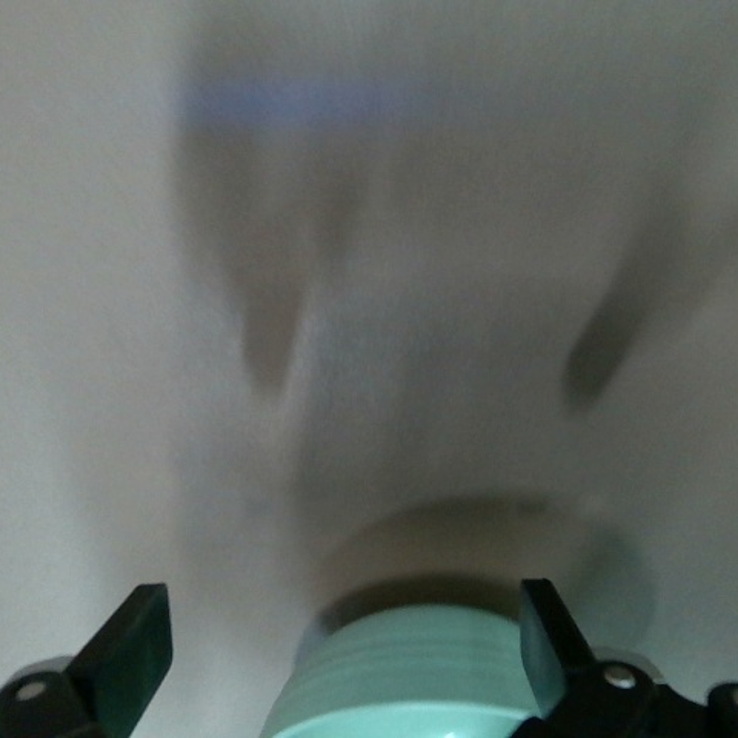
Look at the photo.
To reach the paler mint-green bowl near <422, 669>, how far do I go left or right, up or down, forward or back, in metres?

0.021 m right, 0.031 m down, 0.009 m forward.

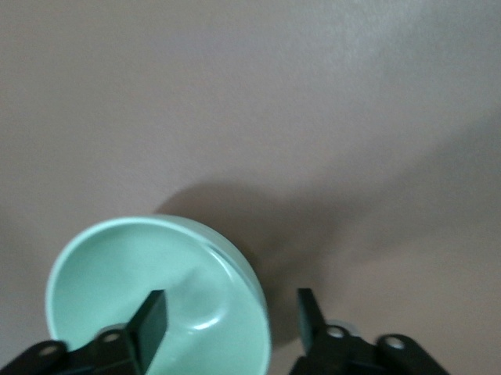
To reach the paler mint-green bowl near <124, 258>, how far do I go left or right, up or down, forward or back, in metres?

0.070 m left, 0.013 m up, 0.028 m forward.

